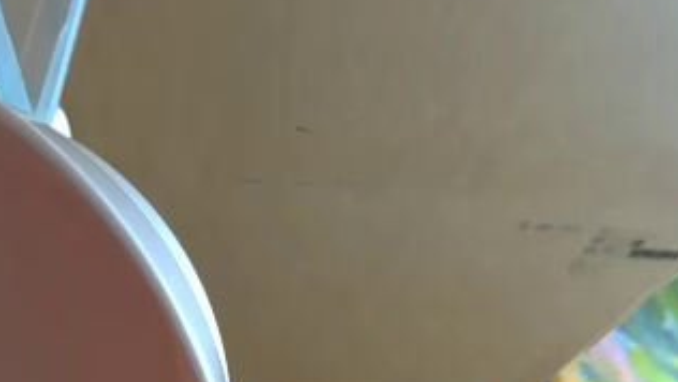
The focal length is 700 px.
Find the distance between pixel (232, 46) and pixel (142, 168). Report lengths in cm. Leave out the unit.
21.8
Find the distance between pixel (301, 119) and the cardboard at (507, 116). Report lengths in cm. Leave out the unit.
20.6
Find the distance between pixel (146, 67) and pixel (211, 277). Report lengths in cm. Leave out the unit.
41.4
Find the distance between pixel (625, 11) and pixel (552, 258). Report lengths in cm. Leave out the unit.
41.5
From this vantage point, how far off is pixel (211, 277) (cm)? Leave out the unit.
98.5
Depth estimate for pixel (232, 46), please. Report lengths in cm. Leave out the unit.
63.3
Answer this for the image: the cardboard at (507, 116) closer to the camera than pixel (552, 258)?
Yep.
